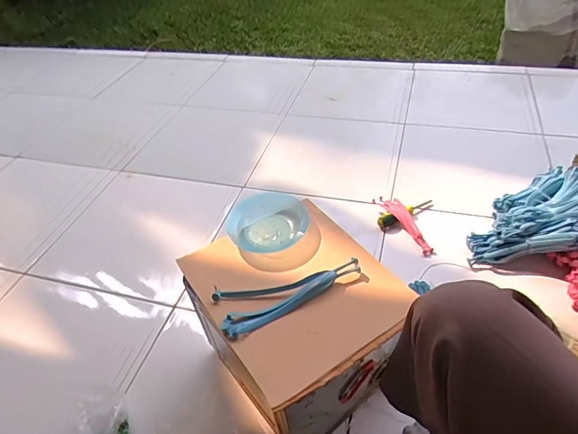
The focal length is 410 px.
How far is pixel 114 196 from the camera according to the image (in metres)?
1.169

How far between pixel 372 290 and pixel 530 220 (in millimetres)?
465

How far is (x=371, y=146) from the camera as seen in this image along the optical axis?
4.410 feet

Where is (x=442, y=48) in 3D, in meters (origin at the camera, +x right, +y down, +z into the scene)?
(0.788, -0.863, 2.105)

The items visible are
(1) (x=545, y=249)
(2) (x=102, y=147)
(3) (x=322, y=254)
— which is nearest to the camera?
(3) (x=322, y=254)

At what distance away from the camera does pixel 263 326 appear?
53.7cm

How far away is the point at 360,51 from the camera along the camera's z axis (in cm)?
207.9

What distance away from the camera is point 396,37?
87.67 inches

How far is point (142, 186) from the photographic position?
3.771 ft

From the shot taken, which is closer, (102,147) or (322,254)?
(322,254)

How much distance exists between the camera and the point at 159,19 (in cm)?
253.1

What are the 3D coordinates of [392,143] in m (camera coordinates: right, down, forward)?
(0.327, -0.230, 1.294)

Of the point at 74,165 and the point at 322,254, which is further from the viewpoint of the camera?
the point at 74,165

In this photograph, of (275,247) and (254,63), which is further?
(254,63)

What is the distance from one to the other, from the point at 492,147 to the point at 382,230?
53.2 cm

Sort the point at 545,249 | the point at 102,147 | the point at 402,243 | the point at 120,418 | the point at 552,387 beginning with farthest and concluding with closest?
the point at 102,147
the point at 402,243
the point at 545,249
the point at 120,418
the point at 552,387

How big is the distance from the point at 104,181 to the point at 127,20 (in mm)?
1801

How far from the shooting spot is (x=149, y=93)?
5.062 ft

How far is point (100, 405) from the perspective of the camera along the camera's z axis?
26.84 inches

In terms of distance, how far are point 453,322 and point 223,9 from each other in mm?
2639

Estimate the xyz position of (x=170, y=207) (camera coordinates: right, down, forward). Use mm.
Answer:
(-321, -25, 1126)

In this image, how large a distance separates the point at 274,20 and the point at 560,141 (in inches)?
72.88

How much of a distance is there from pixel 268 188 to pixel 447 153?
56.7 cm
